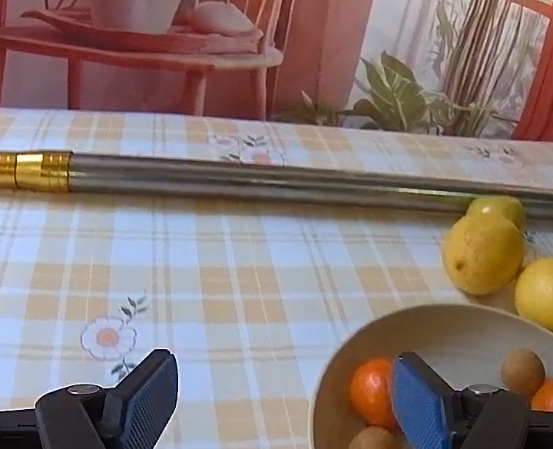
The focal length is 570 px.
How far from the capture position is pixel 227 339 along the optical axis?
12.62 inches

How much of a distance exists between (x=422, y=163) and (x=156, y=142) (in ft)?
0.807

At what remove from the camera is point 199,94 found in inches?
32.38

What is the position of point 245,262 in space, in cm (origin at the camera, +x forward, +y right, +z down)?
(37.5, -2.0, 2.4)

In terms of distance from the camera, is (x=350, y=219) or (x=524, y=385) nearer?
(x=524, y=385)

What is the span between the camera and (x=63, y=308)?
31.7 centimetres

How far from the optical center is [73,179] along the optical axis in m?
0.391

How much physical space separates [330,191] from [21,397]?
261 millimetres

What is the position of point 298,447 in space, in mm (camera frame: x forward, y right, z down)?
(270, 11, 110)

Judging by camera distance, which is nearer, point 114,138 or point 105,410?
point 105,410

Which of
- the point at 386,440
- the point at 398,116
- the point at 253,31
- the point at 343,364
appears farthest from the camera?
the point at 398,116

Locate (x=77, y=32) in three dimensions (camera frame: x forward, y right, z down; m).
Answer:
(0.746, -0.281, -0.271)

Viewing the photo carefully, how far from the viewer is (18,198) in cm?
38.7

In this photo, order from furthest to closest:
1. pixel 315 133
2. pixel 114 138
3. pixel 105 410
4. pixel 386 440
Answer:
pixel 315 133 → pixel 114 138 → pixel 386 440 → pixel 105 410

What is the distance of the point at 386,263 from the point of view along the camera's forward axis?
397 millimetres

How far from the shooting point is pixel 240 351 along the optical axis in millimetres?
315

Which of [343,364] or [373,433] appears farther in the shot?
[343,364]

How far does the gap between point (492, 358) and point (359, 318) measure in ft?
0.284

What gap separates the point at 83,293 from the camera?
0.328 m

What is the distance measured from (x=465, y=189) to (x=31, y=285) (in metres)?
0.331

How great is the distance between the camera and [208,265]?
36.8 centimetres

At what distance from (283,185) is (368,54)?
0.466 meters

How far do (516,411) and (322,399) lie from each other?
0.591 ft
